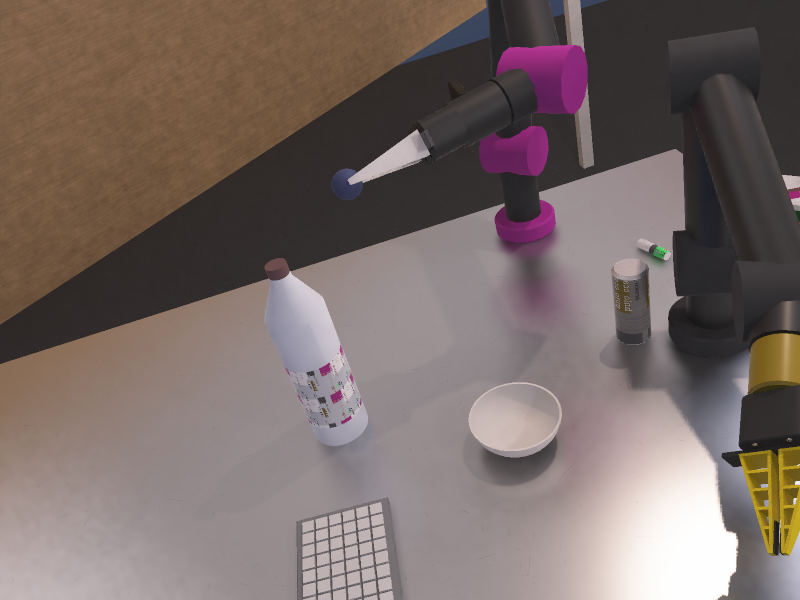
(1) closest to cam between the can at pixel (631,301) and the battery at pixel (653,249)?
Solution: The can is closer.
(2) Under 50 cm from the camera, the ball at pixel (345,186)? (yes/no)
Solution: No.
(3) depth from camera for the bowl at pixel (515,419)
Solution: Approximately 101.9 cm.
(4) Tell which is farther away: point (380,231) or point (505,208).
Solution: I'd go with point (380,231).
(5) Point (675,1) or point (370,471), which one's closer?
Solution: Point (370,471).
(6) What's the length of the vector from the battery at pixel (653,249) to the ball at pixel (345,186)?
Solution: Roughly 61.4 cm.
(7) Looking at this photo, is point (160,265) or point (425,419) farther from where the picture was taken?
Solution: I think point (160,265).
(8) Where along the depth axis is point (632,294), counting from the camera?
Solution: Depth: 102.6 cm.
